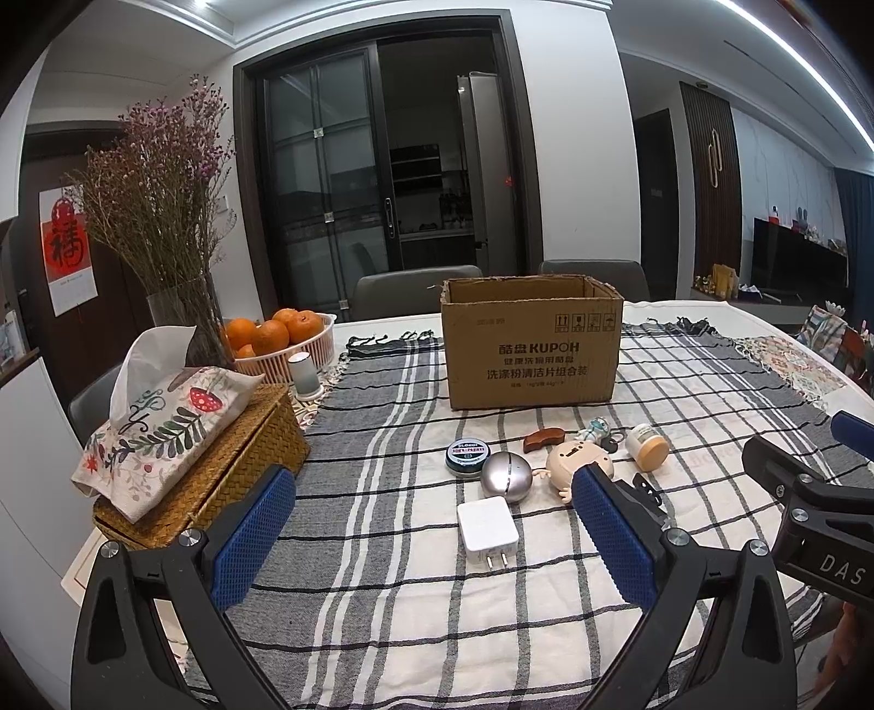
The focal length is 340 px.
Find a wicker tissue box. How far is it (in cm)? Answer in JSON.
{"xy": [265, 435], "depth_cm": 31.2}
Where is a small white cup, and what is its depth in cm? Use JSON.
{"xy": [301, 366], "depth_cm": 51.3}
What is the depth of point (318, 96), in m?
1.30
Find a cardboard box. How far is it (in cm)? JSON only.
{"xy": [526, 341], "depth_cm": 39.6}
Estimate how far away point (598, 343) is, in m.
0.39
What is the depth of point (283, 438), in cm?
34.8
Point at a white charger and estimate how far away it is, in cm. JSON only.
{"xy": [490, 533], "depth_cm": 25.1}
